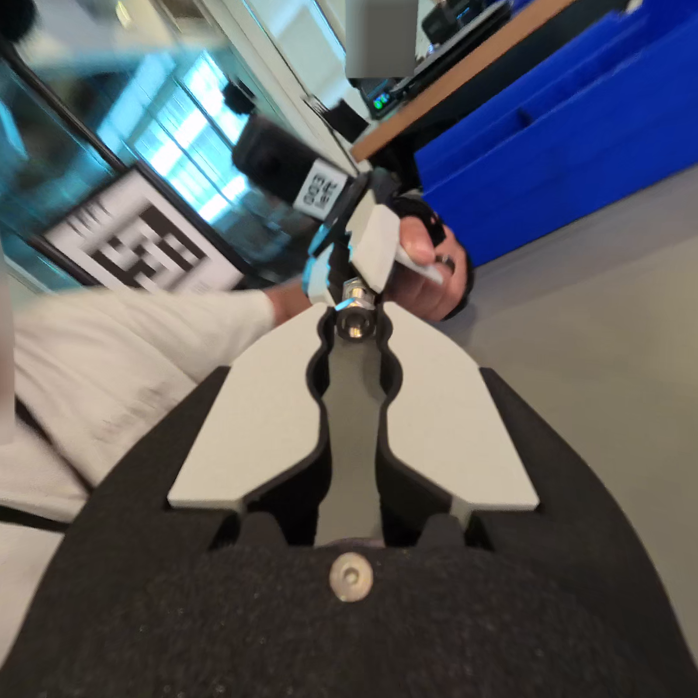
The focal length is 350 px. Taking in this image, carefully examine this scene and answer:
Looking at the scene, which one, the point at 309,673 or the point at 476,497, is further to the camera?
the point at 476,497

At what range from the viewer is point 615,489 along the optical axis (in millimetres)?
167

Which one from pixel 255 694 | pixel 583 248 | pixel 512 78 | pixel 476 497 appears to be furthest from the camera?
pixel 512 78

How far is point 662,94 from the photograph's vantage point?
0.244 m

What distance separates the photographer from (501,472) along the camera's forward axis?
0.068 metres

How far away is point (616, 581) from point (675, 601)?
129 mm

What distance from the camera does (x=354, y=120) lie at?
2153mm

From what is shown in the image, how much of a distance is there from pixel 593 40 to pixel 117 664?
0.580 metres

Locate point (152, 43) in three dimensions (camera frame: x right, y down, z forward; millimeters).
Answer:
(-1776, -2782, 3114)

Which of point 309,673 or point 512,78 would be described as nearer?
point 309,673

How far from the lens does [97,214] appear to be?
2.079 feet

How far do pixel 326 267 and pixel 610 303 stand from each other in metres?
0.198

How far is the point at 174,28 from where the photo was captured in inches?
133.50

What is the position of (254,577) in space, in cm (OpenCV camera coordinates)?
(-1.3, 3.2, 5.1)

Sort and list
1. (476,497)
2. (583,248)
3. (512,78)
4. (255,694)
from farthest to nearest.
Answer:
(512,78), (583,248), (476,497), (255,694)

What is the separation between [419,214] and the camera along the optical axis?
0.204 metres

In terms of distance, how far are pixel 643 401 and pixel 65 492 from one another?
1.576ft

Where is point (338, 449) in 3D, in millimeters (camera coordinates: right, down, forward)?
(-9, 86, 310)

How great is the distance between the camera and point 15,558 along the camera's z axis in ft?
1.031

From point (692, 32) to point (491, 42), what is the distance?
0.412 metres

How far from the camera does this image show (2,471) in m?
0.333
